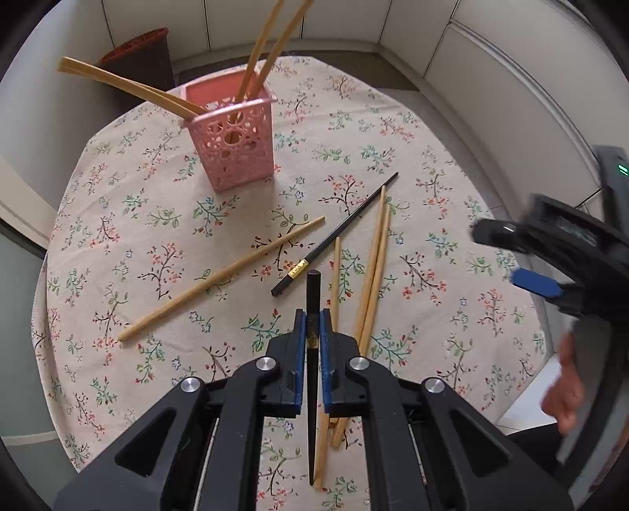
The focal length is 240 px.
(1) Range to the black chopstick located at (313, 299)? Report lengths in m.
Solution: Approximately 0.122 meters.
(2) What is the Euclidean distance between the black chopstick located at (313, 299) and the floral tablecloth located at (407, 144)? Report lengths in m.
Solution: Approximately 0.277 meters.
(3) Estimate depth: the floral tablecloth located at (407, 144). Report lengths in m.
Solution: Approximately 0.292 meters.
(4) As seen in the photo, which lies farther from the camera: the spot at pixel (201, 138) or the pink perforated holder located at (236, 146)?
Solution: The pink perforated holder located at (236, 146).
